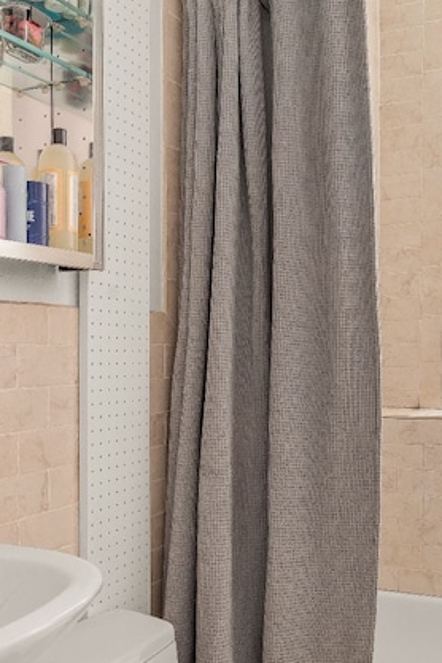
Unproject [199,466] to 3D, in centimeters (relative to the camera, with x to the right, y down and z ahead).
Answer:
(-4, 30, 189)

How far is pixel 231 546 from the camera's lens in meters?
1.86

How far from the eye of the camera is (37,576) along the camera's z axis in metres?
1.18

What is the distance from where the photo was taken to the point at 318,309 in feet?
6.06

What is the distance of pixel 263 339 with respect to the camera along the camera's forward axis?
1.91 m

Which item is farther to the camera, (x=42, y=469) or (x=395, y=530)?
(x=395, y=530)

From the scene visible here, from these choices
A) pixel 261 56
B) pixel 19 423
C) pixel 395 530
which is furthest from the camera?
pixel 395 530

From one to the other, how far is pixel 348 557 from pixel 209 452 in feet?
1.27

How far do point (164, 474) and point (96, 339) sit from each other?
1.41 ft

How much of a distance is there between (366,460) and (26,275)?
2.66ft

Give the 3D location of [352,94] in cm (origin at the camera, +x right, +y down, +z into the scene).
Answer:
(29, -52, 179)

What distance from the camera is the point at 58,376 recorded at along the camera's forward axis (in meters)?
1.67

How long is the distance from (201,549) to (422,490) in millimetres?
1053

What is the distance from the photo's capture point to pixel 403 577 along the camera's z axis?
2655 mm

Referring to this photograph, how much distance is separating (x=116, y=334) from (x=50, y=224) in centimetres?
34

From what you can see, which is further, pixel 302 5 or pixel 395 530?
pixel 395 530

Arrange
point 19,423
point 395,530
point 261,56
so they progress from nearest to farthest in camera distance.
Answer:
1. point 19,423
2. point 261,56
3. point 395,530

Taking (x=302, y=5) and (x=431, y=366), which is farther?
(x=431, y=366)

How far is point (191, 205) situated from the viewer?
6.37 ft

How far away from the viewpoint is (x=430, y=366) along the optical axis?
9.10 feet

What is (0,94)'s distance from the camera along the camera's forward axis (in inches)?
60.7

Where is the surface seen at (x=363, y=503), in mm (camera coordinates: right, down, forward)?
(315, 377, 1796)

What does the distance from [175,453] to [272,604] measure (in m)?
0.40
